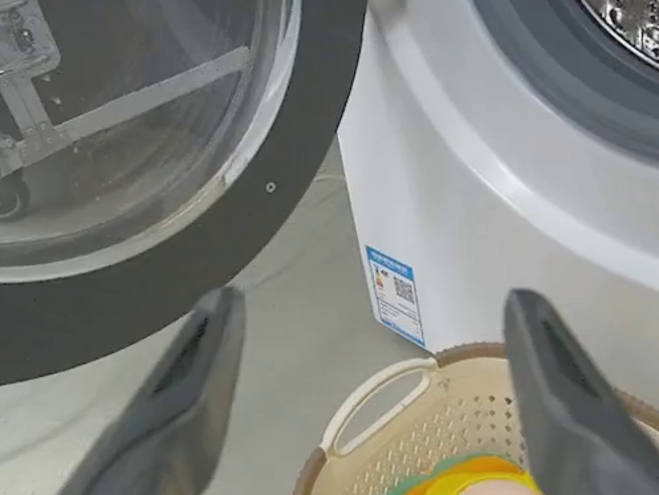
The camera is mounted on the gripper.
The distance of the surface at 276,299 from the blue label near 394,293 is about 27 cm.
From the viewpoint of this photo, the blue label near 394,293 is 68 cm away.
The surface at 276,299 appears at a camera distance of 92 cm.
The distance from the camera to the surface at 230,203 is 50 cm.
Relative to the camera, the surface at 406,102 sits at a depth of 54 cm.
